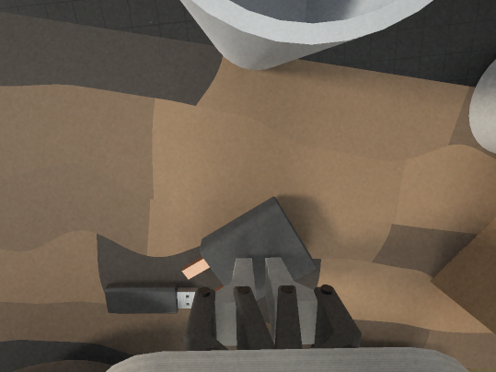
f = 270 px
**Determine whether the gripper is lined up with the plug seen at (253, 243) to a tolerance of 3.4 centimetres.
A) No
B) Yes**
B) Yes

**Pick whichever of pixel (412, 119) and the USB stick seen at (147, 297) is closer to the fingertips.
A) pixel (412, 119)
B) the USB stick seen at (147, 297)**
B) the USB stick seen at (147, 297)

**How far up or down in the gripper frame must the TCP shift to be aligned with pixel (426, 14)?
A) up 12.1 centimetres
B) down 12.1 centimetres**
A) up 12.1 centimetres

**find the forward offset of pixel (426, 14) from the fingertips along the tool axis
Report lengths in centimeters.**
2.4 centimetres

**Please report the left/right offset of pixel (426, 14) from the gripper.
A) right 7.6 centimetres
B) left 7.6 centimetres**
A) right 7.6 centimetres

